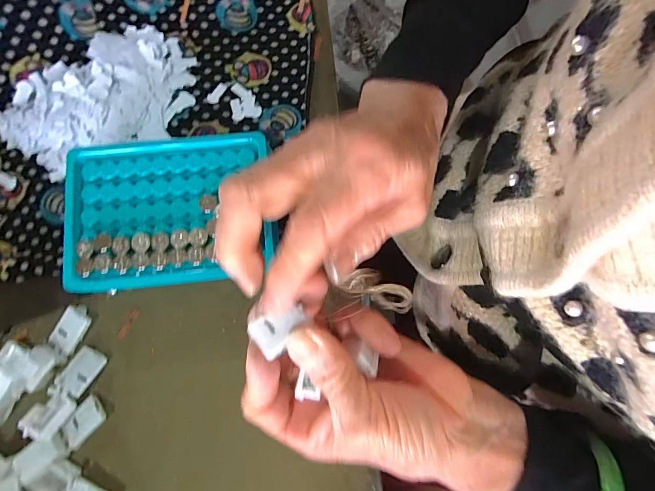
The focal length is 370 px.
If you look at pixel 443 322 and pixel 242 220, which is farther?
pixel 443 322

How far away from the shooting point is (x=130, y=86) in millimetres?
279

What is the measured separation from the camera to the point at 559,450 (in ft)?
0.666

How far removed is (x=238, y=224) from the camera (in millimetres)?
157

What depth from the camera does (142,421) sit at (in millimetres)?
253

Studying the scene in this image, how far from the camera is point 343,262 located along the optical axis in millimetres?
170

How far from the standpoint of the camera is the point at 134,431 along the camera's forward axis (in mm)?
251

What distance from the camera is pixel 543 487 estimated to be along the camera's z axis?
191 mm

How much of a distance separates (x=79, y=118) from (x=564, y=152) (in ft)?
1.019

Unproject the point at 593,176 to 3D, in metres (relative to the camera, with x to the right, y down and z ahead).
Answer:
(0.095, -0.025, 0.134)

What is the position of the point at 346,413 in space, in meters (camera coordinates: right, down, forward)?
(0.009, 0.076, 0.169)

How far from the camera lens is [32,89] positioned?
0.932 ft

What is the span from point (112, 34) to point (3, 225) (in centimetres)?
16.4

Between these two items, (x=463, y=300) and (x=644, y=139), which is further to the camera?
(x=463, y=300)

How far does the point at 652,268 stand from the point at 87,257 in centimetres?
28.2

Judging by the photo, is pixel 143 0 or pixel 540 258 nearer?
pixel 540 258

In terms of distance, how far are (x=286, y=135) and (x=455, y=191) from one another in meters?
0.140

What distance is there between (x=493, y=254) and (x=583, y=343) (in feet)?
0.202

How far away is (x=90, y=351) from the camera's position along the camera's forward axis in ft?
0.837

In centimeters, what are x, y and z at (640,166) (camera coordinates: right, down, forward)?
(9.1, -2.3, 10.9)

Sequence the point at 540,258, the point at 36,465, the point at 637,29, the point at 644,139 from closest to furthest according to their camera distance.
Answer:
the point at 644,139 < the point at 637,29 < the point at 540,258 < the point at 36,465

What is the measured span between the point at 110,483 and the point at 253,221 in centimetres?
21.3

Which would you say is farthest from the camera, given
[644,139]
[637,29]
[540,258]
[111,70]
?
[111,70]
